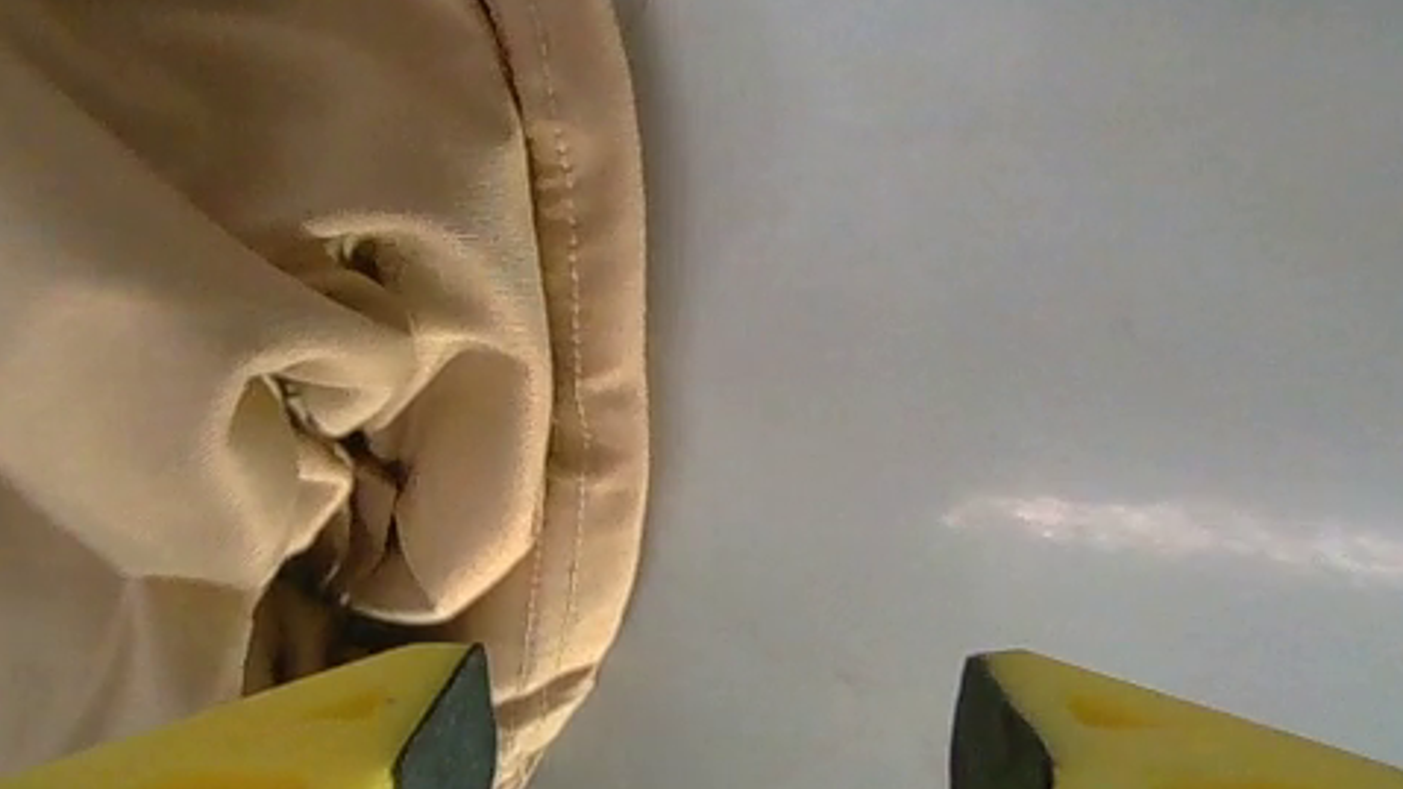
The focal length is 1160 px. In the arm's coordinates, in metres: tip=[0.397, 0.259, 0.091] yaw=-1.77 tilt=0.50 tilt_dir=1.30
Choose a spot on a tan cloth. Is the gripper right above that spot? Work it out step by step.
Tan cloth: at (206, 174)
Going straight down, the gripper lands at: (995, 333)
Offset right in the picture ≈ -0.102 m
Offset up in the picture ≈ 0.016 m
Picture right, in the arm's axes = (cos(yaw), sin(yaw)) = (cos(-1.77), sin(-1.77)) = (-0.198, -0.980)
Picture up, in the arm's axes = (-sin(yaw), cos(yaw)) = (0.980, -0.198)
Move = offset right × picture right + offset up × picture up = -0.102 × (-0.198, -0.980) + 0.016 × (0.980, -0.198) = (0.036, 0.097) m
Target = tip + move = (0.397, 0.259) + (0.036, 0.097) = (0.433, 0.356) m
Distance to move = √(0.036² + 0.097²) = 0.103 m
Lined up (within 0.02 m)? 0.103 ≥ 0.02, so no
